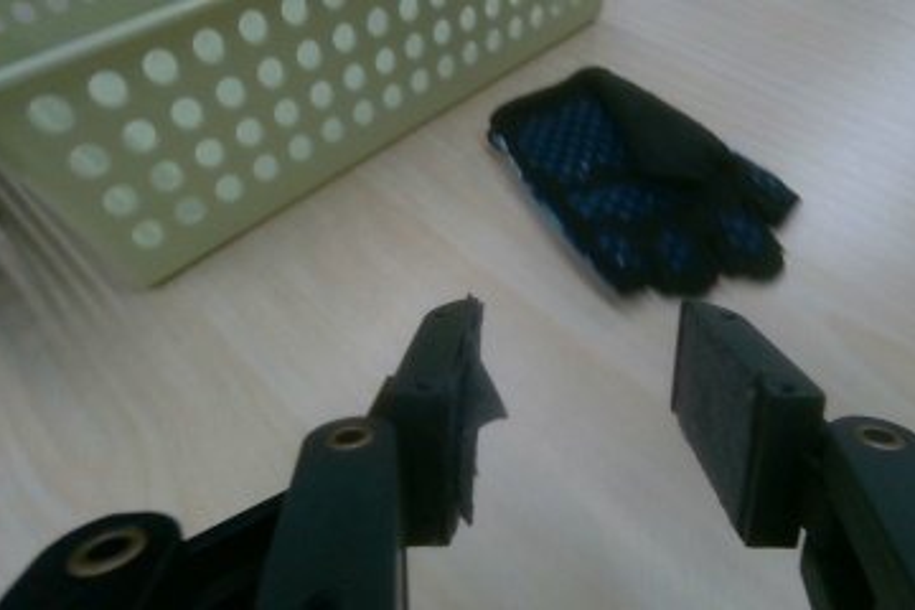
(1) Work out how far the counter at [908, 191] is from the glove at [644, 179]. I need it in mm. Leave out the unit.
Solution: 112
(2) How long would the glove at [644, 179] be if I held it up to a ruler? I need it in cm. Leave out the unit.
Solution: 13.1
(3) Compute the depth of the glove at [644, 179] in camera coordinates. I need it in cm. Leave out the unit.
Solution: 22.0
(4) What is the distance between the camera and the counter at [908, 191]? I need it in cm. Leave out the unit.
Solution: 22.7
